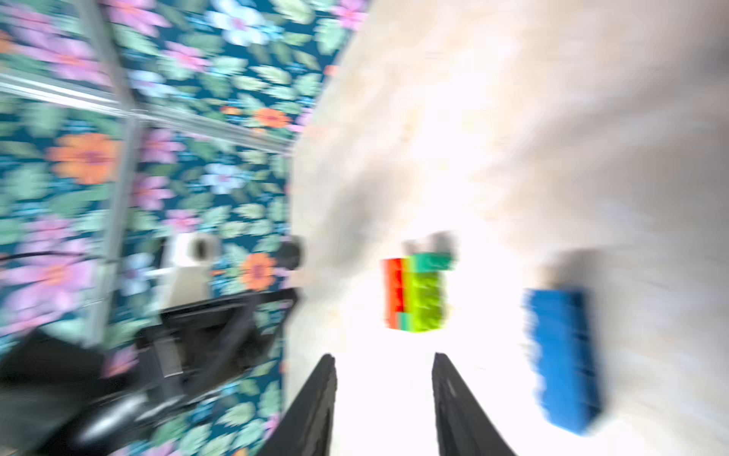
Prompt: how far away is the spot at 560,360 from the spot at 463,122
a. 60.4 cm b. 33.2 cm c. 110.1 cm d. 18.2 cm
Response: d. 18.2 cm

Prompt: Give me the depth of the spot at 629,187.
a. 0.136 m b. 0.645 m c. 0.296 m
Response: a. 0.136 m

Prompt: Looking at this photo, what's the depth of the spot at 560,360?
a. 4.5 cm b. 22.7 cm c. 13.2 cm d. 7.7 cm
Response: c. 13.2 cm

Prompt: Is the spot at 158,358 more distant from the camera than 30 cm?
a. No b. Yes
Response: a. No

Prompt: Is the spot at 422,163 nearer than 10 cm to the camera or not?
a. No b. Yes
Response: a. No

